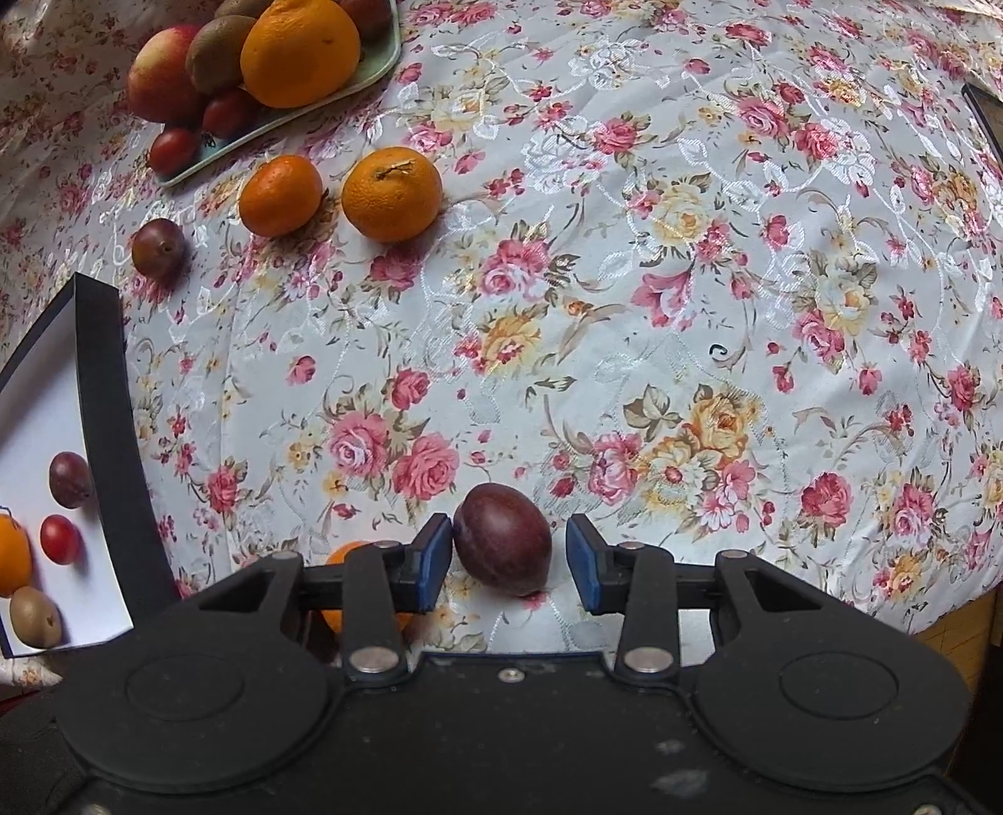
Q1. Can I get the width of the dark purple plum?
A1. Roughly 1.3 inches.

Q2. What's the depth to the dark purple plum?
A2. Close to 5.1 inches.

